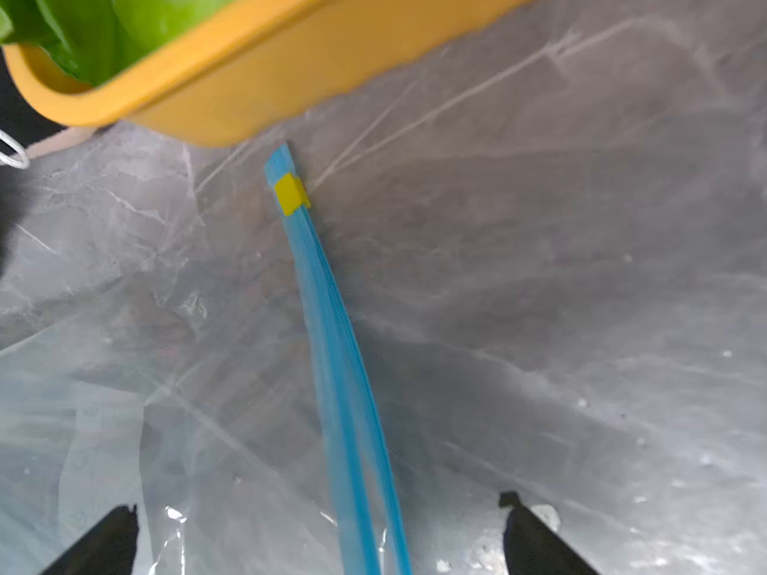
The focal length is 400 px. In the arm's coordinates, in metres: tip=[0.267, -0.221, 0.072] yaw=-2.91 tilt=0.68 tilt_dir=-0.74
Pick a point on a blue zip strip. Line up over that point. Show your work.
Blue zip strip: pixel (342, 376)
Going straight down, the gripper lands at: (391, 458)
Error right in the picture ≈ -0.017 m
Error up in the picture ≈ 0.029 m
Picture right, in the arm's axes = (cos(yaw), sin(yaw)) = (cos(-2.91), sin(-2.91)) = (-0.973, -0.230)
Picture up, in the arm's axes = (-sin(yaw), cos(yaw)) = (0.230, -0.973)
Move = error right · picture right + error up · picture up = -0.017 · (-0.973, -0.230) + 0.029 · (0.230, -0.973) = (0.023, -0.024) m
New position = tip + move = (0.267, -0.221) + (0.023, -0.024) = (0.290, -0.245) m
Length of the move = √(0.023² + (-0.024)²) = 0.033 m
Already lined up (within 0.02 m)? 0.033 ≥ 0.02, so no
